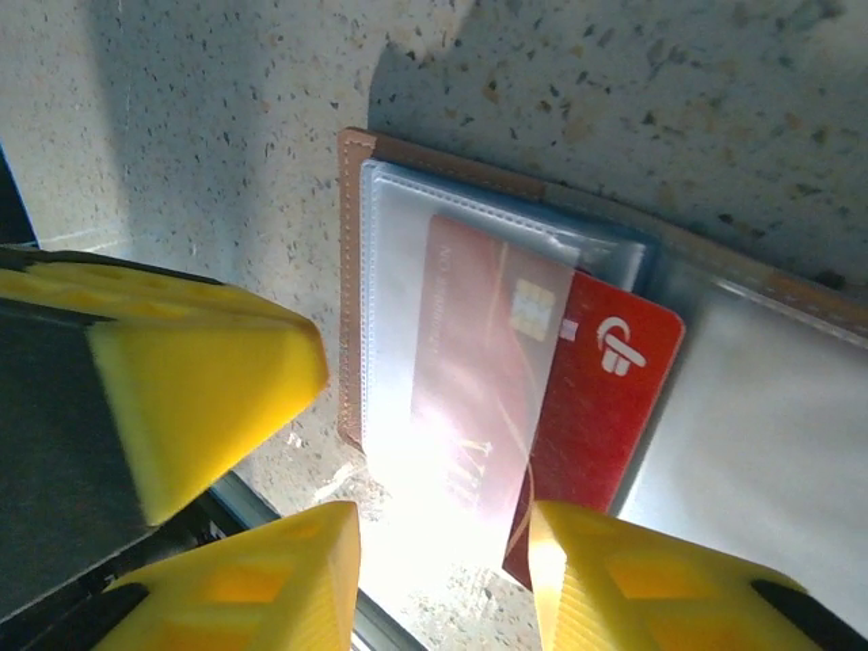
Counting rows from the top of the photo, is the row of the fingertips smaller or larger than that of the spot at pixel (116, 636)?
smaller
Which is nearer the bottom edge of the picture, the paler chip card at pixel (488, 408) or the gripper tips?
the gripper tips
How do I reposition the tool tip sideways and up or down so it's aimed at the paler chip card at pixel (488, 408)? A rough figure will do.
right: 0.01 m; up: 0.00 m
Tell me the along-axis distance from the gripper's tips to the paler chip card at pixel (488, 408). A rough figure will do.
0.03 m
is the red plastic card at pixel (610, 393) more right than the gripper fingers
yep
